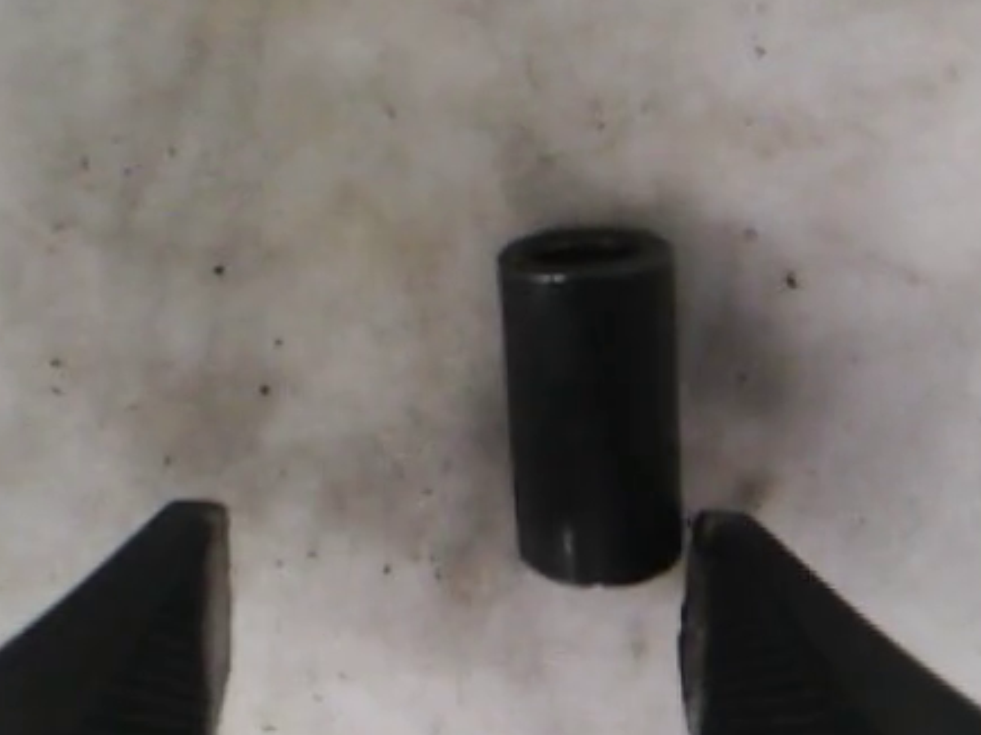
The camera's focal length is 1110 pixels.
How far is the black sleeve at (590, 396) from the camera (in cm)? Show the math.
Real size ~ 3.7 cm
Edges: (585, 229), (596, 585)
Size in the image = sqrt((596 - 585)**2 + (585 - 229)**2) = 356 px
Distance = focal length * real size / size in the image = 1110 * 3.7 / 356 = 11.5 cm
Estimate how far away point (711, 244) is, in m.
0.121
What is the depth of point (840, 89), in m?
0.115
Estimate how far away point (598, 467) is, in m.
0.113
